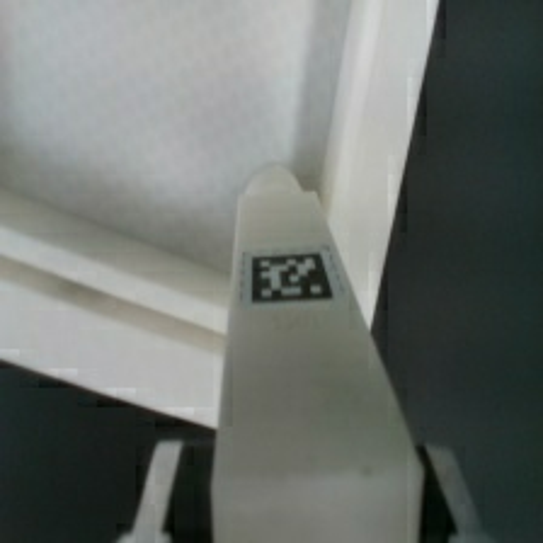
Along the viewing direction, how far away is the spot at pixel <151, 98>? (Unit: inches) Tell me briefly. 6.5 inches, roughly.
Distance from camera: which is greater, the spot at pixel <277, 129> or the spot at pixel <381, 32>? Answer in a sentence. The more distant is the spot at pixel <277, 129>.
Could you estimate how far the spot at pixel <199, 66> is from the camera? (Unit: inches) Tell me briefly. Approximately 6.5 inches.
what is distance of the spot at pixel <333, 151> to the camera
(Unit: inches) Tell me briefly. Looks like 6.4 inches.
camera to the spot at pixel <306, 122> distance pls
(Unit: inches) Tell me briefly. 6.8 inches.
